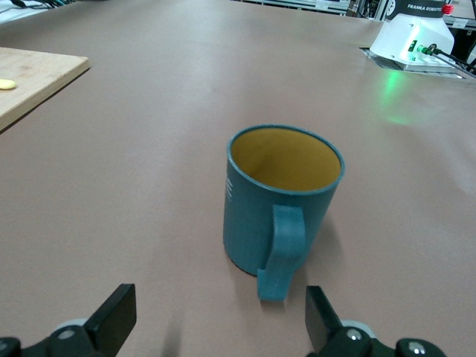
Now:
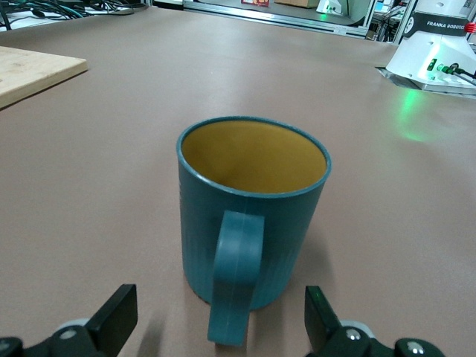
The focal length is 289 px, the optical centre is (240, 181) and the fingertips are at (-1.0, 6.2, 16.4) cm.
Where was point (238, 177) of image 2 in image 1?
[267, 173]
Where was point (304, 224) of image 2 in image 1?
[325, 210]
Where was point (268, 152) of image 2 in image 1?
[290, 151]
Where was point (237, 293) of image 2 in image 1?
[287, 262]
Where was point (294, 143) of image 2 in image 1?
[313, 147]
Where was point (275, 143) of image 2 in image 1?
[296, 144]
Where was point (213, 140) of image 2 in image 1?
[248, 145]
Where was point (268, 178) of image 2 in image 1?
[293, 174]
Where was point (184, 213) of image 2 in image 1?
[234, 206]
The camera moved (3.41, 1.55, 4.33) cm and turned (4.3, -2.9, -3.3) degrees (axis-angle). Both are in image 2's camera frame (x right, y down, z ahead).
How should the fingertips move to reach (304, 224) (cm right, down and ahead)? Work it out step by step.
Same point in image 1: (325, 210)
Lens distortion: small
With the camera's turn undone = (325, 210) rotated by (-4.3, 2.9, 3.3) degrees = (340, 238)
Shift in x = 340 − 304 = 36 px
Pixels from centre = 340 − 240 = 100 px
Depth = (focal length × move right − pixels from centre × move ahead) ÷ shift = (289 × 3.41 − 100 × 4.33) ÷ 36 = (985.49 − 433) ÷ 36 = 552.49 ÷ 36 = 15.3 cm
Right of the camera = (x − centre x) × depth ÷ focal length = (304 − 240) × 15.3 ÷ 289 = 3.4 cm
Down from the camera = (y − centre y) × depth ÷ focal length = (224 − 181) × 15.3 ÷ 289 = 2.3 cm
Offset = (right, down, depth) − fingertips = (3.4, 2.3, 15.3) − (-1.0, 6.2, 16.4) = (4.4, -3.9, -1.1) cm
Between the fingers? no
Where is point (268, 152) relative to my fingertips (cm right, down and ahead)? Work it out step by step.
Same point in image 1: (290, 151)
Lens distortion: small
With the camera's turn undone = (290, 151) rotated by (-4.3, 2.9, 3.3) degrees = (306, 176)
Shift in x = 306 − 268 = 38 px
Pixels from centre = 306 − 240 = 66 px
Depth = (focal length × move right − pixels from centre × move ahead) ÷ shift = (289 × 3.41 − 66 × 4.33) ÷ 38 = (985.49 − 285.78) ÷ 38 = 699.71 ÷ 38 = 18.4 cm
Right of the camera = (x − centre x) × depth ÷ focal length = (268 − 240) × 18.4 ÷ 289 = 1.8 cm
Down from the camera = (y − centre y) × depth ÷ focal length = (152 − 181) × 18.4 ÷ 289 = -1.8 cm
Offset = (right, down, depth) − fingertips = (1.8, -1.8, 18.4) − (-1.0, 6.2, 16.4) = (2.8, -8.0, 2.0) cm
Between the fingers? no
